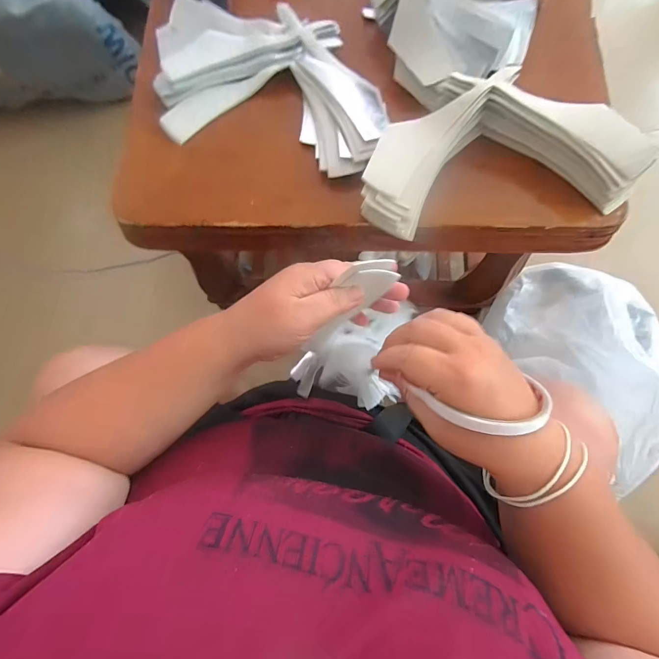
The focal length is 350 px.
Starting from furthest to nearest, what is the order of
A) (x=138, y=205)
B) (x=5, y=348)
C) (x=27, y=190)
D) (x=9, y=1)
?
(x=5, y=348) > (x=27, y=190) > (x=9, y=1) > (x=138, y=205)

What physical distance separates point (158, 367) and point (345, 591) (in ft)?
0.651

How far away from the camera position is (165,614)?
15.8cm

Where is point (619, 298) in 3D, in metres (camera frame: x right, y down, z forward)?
(0.521, -0.057, 0.644)

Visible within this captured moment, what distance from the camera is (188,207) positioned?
423 millimetres

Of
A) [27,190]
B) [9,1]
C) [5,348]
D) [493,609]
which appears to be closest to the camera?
[493,609]

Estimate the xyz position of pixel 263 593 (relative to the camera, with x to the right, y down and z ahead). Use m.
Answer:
(-0.032, 0.127, 0.174)

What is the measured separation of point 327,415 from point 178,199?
1.021 ft

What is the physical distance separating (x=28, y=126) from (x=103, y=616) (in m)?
1.325

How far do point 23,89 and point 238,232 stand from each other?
982 millimetres

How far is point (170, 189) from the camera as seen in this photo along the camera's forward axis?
1.395 feet

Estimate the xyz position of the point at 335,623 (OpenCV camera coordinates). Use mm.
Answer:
(3, 140, 172)

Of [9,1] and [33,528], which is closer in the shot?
[33,528]

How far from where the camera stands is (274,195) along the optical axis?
42.7 centimetres

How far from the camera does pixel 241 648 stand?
15.5cm

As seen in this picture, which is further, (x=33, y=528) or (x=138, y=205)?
(x=138, y=205)

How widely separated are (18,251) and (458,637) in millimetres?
1494

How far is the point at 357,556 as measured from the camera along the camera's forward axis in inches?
7.97

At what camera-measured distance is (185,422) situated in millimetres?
303

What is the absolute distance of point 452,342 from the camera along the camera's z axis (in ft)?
0.769

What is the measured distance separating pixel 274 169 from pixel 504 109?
10.69 inches

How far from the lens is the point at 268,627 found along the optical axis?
6.44 inches

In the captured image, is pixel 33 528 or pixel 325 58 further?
pixel 325 58
